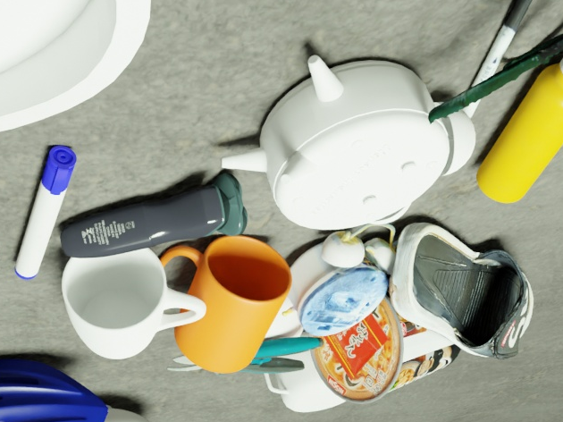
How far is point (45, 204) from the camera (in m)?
0.589
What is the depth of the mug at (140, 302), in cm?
67.5
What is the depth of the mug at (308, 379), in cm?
92.9
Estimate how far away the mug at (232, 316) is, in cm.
70.9
